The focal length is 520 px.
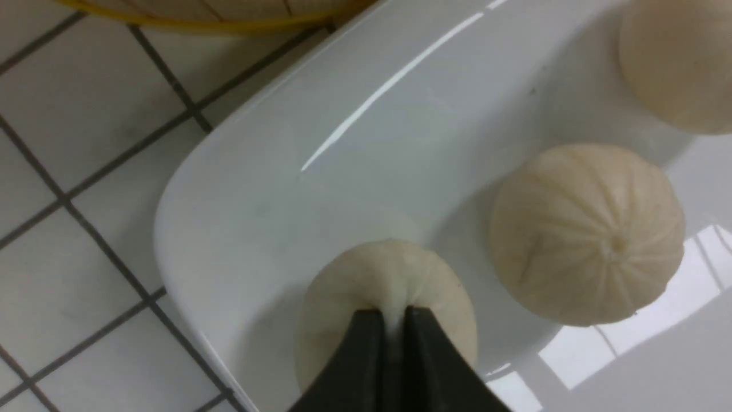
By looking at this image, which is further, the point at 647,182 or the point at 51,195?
the point at 51,195

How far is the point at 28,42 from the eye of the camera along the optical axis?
5.67 inches

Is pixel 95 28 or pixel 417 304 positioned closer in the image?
pixel 417 304

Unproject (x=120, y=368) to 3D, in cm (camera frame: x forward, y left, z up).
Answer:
(16.2, 7.7, -4.9)

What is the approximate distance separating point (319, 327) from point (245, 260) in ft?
0.130

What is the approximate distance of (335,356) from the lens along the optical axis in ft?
0.302

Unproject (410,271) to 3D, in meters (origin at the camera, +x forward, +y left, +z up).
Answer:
(0.123, -0.010, -0.014)

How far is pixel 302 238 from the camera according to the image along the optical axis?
0.503 feet

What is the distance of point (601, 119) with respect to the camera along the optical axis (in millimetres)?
158

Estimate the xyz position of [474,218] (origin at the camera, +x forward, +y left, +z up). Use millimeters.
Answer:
(160, -33, -2)

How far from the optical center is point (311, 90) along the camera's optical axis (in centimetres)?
13.3

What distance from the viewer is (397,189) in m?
0.155

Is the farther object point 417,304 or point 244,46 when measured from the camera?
point 244,46

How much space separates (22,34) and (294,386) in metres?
0.127

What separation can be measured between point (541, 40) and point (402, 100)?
0.045 m

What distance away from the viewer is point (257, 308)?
0.500 ft

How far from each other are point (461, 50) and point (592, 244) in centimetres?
6.4

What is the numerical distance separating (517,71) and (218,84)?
0.286ft

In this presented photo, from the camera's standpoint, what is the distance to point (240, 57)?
149 millimetres

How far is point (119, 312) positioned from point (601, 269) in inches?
5.41

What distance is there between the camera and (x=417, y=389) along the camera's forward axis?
0.300ft
